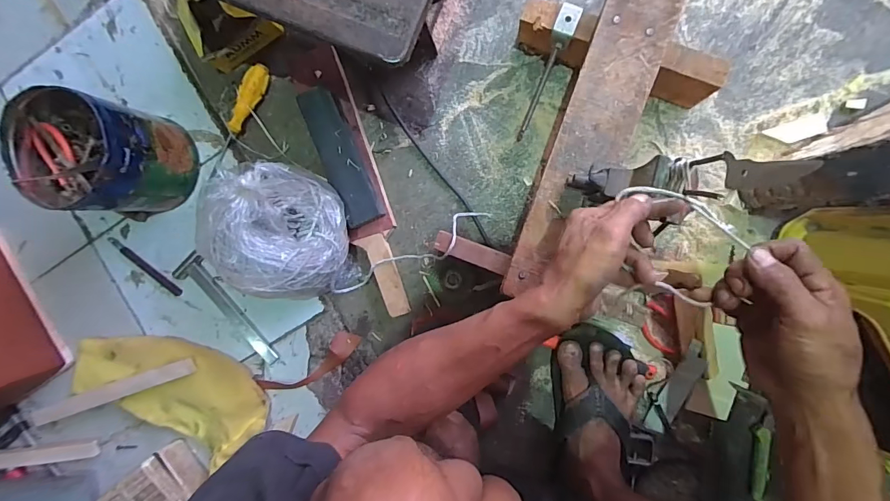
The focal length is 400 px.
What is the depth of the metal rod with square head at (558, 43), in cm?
52.4
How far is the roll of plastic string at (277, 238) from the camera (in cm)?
53.2
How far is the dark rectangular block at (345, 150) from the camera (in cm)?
56.9
